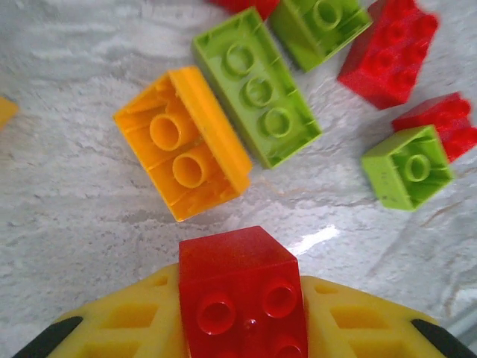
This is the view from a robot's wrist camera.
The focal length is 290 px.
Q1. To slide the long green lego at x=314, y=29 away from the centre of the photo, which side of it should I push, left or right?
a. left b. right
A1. a.

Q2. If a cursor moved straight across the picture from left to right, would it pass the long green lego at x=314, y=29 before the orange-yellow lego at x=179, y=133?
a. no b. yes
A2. a.

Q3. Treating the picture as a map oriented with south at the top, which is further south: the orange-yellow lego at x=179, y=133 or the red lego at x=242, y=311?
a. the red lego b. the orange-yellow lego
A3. b.

